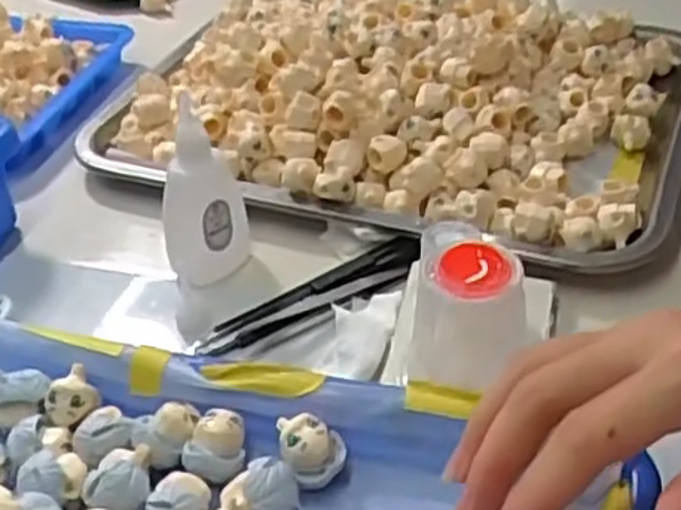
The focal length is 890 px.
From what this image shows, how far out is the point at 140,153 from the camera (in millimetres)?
531

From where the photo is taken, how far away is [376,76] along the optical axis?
51.1 cm

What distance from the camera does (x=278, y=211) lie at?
486 mm

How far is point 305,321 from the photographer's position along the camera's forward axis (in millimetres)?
426

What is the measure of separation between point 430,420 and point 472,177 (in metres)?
0.167

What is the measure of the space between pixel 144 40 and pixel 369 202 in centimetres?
35.8

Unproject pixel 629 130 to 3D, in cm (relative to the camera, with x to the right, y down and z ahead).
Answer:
(16.7, -7.2, 51.2)

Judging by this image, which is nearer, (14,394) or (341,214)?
(14,394)

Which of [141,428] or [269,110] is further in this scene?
[269,110]

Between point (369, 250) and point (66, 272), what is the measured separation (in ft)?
0.552

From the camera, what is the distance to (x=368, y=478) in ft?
1.162

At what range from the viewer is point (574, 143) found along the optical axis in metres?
0.508

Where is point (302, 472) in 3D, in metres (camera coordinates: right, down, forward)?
(-0.015, 0.084, 0.346)

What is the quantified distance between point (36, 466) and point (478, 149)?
0.878 feet

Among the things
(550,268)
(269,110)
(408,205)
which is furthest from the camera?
(269,110)

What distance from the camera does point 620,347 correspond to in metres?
0.267

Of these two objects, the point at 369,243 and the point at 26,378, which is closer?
the point at 26,378

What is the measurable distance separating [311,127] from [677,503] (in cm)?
31.4

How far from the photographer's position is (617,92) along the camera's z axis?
21.18 inches

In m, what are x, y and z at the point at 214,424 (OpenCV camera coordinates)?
(-0.049, 0.067, 0.353)

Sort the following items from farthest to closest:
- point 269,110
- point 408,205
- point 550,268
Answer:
point 269,110
point 408,205
point 550,268

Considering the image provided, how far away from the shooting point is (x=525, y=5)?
1.892 ft

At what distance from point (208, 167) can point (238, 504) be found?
173 millimetres
